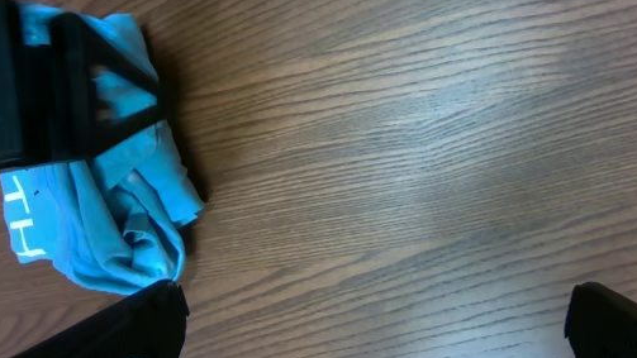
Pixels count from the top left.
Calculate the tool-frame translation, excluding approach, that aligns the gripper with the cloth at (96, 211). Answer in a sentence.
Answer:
To center the cloth at (96, 211) on the tool axis, the gripper moves 0.209 m left and 0.095 m down.
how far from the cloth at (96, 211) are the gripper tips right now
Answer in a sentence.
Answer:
The gap between the jaw tips and the cloth is about 0.294 m.
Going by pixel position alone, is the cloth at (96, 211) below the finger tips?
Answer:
No.
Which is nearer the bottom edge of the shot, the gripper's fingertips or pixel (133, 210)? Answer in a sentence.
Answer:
The gripper's fingertips are nearer the bottom of the shot than pixel (133, 210).
